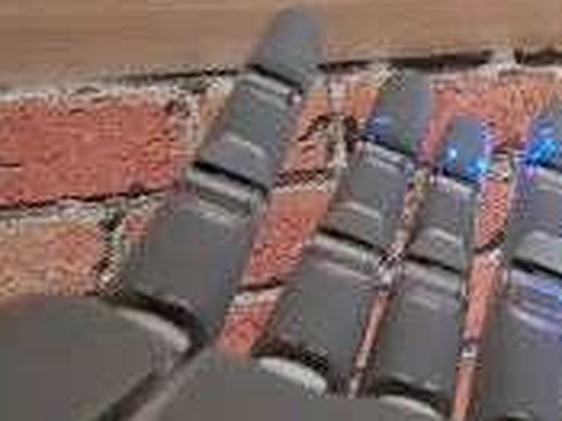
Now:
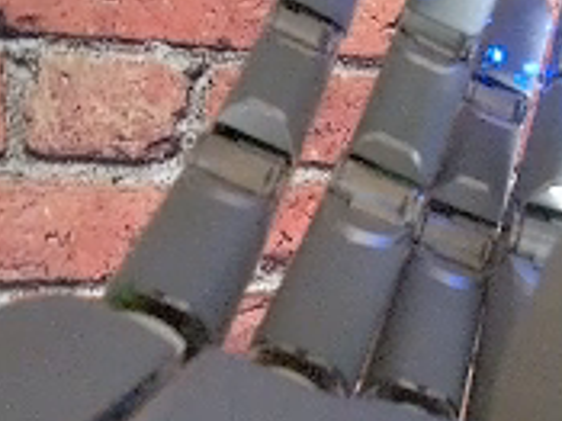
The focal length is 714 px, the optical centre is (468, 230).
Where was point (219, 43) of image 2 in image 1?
[133, 188]
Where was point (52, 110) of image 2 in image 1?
out of view
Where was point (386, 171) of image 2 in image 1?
moved
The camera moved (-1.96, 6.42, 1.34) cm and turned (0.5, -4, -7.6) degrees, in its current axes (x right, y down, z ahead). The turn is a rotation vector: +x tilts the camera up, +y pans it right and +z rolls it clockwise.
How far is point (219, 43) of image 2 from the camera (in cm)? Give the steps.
Match in image 1: (133, 188)
Lens distortion: small, but non-square pixels can throw off triangulation
Depth ≈ 45.5 cm
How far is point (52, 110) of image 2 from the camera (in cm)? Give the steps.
Match in image 1: out of view, so can't triangulate
Depth ≈ 42.7 cm
